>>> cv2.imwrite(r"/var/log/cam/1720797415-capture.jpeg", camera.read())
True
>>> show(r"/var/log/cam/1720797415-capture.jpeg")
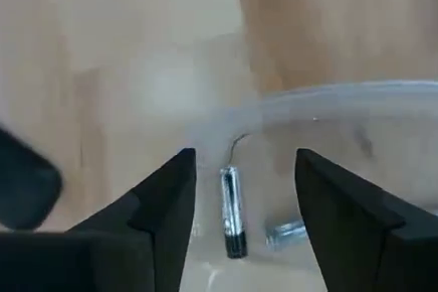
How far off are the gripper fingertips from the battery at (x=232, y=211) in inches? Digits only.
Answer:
2.7
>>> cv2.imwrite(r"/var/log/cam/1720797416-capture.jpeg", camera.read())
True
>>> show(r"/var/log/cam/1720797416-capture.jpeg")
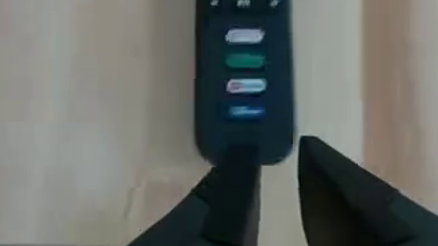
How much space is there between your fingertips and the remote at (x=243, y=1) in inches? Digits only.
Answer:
3.6
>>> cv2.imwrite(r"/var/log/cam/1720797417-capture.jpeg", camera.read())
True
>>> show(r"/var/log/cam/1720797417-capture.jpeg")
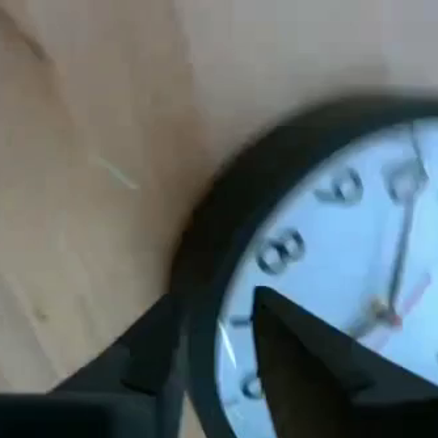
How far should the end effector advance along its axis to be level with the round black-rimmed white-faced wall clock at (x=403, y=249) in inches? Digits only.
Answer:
3.4
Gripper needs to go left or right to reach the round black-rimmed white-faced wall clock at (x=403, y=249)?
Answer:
right
